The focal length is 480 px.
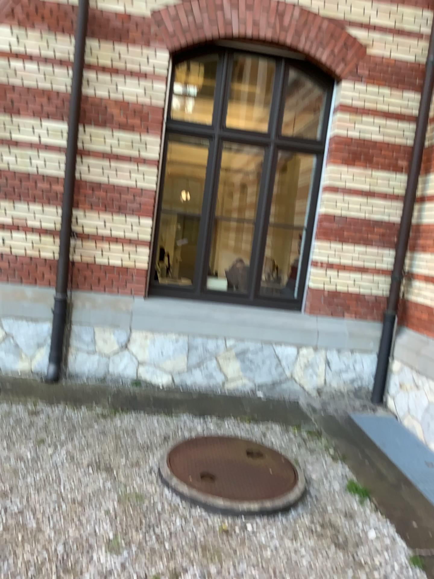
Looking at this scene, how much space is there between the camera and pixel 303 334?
487 cm

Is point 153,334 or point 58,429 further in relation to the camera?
point 153,334

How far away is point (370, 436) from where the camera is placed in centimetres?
406

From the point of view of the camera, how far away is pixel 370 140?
482 centimetres

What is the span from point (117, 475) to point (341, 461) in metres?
1.67

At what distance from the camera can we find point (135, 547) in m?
2.37

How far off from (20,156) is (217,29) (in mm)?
2208

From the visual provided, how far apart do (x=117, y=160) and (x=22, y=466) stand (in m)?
2.82

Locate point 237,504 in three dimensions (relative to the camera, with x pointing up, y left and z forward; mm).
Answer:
(-1280, -123, 2768)

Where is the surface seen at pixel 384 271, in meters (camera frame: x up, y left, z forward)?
(0.12, -1.73, 4.92)

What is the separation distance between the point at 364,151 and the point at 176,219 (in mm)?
2025

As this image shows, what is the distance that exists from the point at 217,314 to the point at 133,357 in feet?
3.04

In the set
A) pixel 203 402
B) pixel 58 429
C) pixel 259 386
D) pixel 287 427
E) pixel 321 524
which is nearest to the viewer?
pixel 321 524

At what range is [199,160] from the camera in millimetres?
4910

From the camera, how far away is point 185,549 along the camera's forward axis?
94.6 inches

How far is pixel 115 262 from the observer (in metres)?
4.69

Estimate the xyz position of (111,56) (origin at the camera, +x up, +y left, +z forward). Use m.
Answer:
(2.11, 0.98, 4.46)

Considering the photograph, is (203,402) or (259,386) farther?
(259,386)

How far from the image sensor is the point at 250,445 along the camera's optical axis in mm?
3445

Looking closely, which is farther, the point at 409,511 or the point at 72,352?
the point at 72,352

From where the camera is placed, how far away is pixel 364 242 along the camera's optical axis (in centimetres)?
491

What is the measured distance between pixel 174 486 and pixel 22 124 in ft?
11.5

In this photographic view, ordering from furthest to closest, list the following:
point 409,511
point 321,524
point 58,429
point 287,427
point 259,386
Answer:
point 259,386, point 287,427, point 58,429, point 409,511, point 321,524
